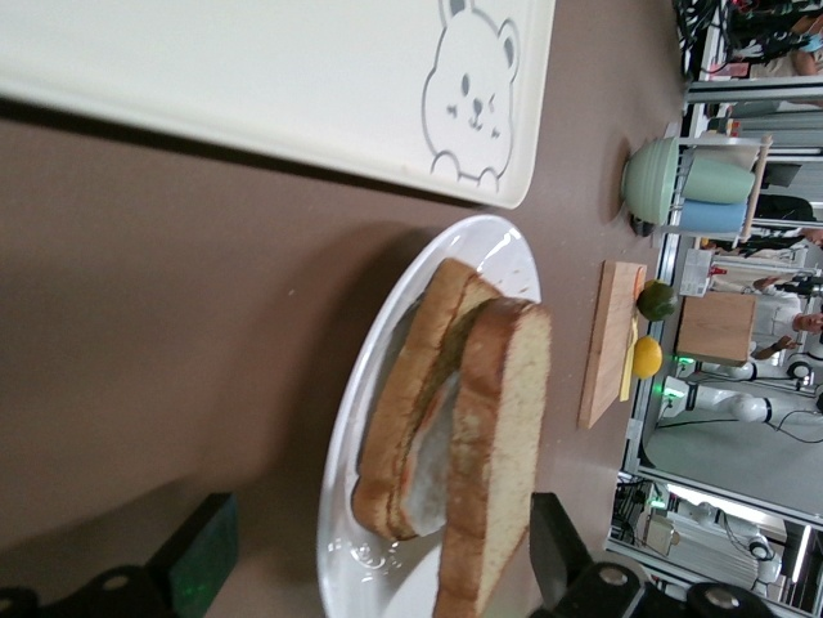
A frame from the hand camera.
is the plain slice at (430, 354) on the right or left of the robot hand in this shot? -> right
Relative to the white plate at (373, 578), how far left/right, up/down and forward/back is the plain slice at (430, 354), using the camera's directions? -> right: 3 centimeters, then up: 11 centimeters, then back: 2 centimeters
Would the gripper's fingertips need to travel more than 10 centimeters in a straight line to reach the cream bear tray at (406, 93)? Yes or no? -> yes
